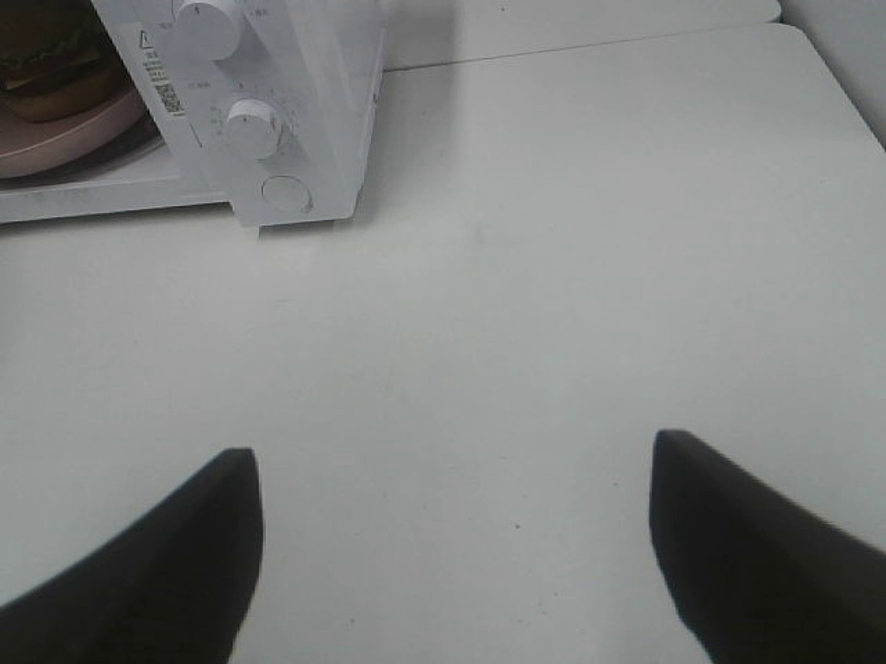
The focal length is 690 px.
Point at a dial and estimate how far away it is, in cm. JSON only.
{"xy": [211, 26], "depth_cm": 41.0}
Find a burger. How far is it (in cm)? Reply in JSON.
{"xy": [60, 62], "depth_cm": 57.5}
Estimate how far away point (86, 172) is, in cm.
58.0
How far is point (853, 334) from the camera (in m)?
0.430
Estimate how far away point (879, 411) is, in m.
0.393
